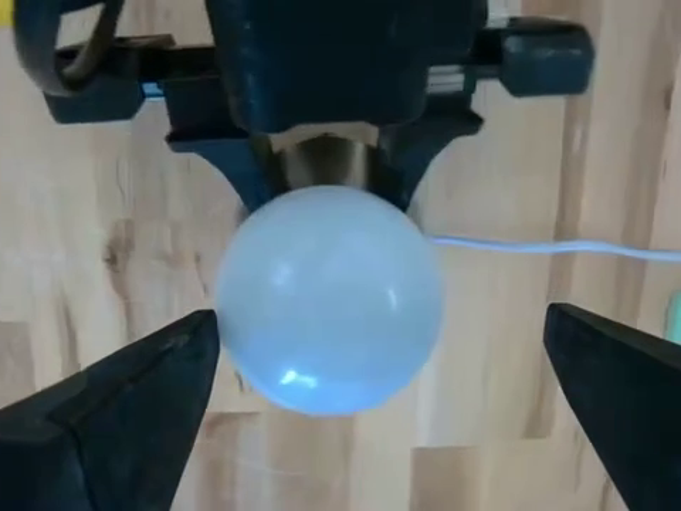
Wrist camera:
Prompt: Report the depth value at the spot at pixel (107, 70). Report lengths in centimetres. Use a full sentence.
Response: From the viewpoint of this photo, the spot at pixel (107, 70) is 14.5 centimetres away.

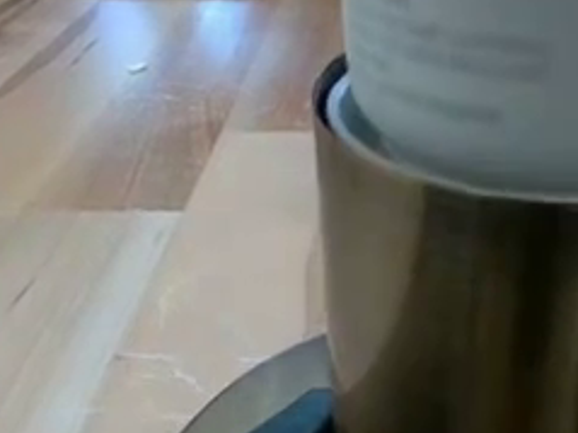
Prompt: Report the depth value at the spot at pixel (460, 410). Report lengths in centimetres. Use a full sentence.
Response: From the viewpoint of this photo, the spot at pixel (460, 410) is 7.0 centimetres away.

